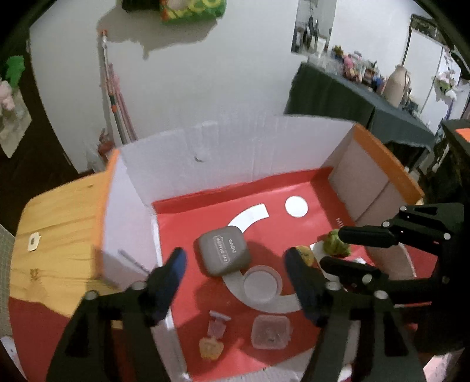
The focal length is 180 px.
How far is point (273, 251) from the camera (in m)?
0.198
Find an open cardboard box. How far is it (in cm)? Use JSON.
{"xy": [223, 153], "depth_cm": 18.0}
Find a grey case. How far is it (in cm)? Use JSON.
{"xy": [224, 251], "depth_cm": 17.6}
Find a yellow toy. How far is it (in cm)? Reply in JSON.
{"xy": [211, 348], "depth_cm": 11.8}
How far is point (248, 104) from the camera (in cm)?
113.4
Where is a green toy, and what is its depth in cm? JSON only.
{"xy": [336, 245], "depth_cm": 17.7}
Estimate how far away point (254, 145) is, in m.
0.183
